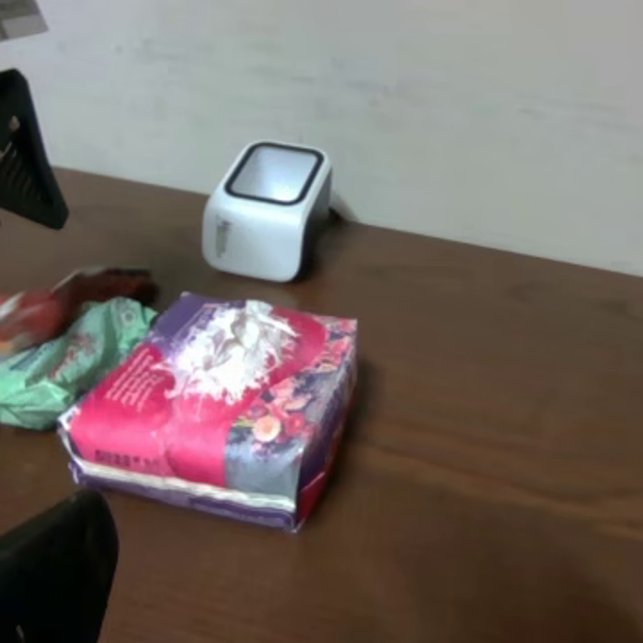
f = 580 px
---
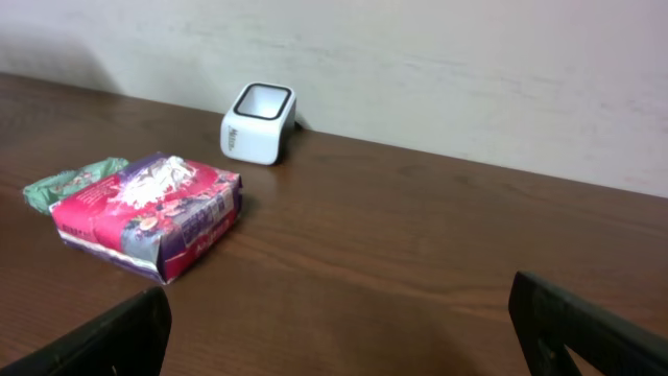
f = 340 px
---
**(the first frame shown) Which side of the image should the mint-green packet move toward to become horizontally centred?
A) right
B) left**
A)

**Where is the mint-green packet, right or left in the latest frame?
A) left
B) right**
A)

